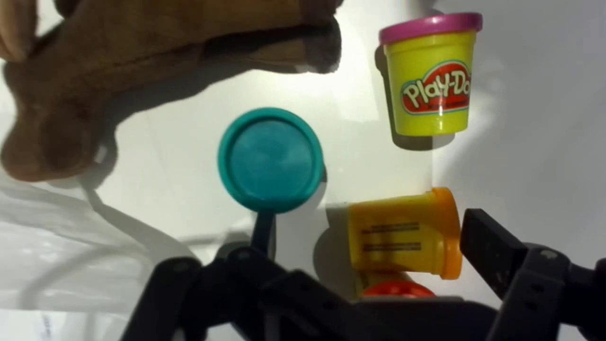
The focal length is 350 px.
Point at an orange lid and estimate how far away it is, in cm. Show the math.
Pixel: (392, 288)
Edges: (368, 288), (428, 289)
Span in pixels = sqrt((428 - 368)^2 + (289 - 288)^2) = 60 px
Actual span ≈ 3.1 cm
Distance = focal length * actual span / span in pixels = 350 * 3.1 / 60 = 18.1 cm
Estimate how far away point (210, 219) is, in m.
0.227
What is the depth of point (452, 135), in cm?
21.2
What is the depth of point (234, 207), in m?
0.225
